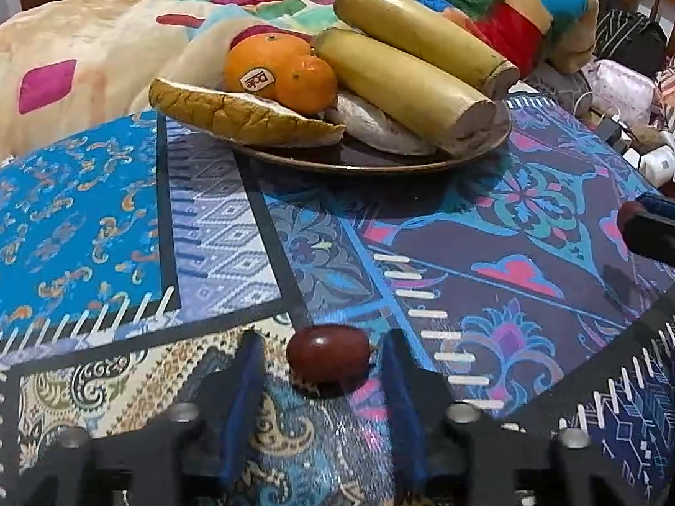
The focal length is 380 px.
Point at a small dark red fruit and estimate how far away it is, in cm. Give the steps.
Position in the image: (321, 354)
Endpoints: (287, 357), (370, 350)
Size in the image = √((370 - 287)² + (357 - 350)²) = 83 px
Actual size ≈ 2.6 cm
Distance = focal length · actual size / size in the image = 380 · 2.6 / 83 = 11.9 cm
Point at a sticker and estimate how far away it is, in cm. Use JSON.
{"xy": [256, 80], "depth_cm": 20.3}
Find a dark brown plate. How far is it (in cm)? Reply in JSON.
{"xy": [349, 156], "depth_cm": 19.6}
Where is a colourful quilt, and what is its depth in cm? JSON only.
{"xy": [69, 66], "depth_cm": 38.8}
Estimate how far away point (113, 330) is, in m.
0.130
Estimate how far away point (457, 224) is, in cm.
16.9
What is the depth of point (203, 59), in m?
0.385
